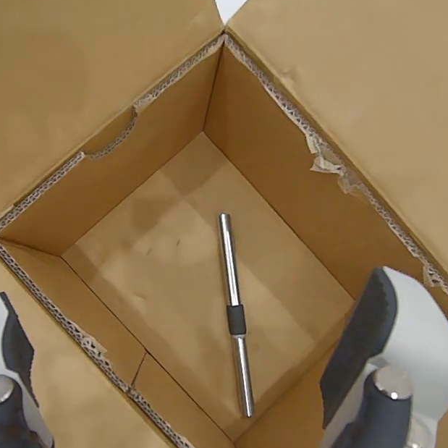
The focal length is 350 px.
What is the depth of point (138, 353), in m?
0.346
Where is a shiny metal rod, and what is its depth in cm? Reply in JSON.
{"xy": [235, 310], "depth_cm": 38.0}
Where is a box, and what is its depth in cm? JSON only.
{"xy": [55, 71], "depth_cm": 20.4}
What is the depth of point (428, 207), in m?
0.234
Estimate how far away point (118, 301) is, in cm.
38.8
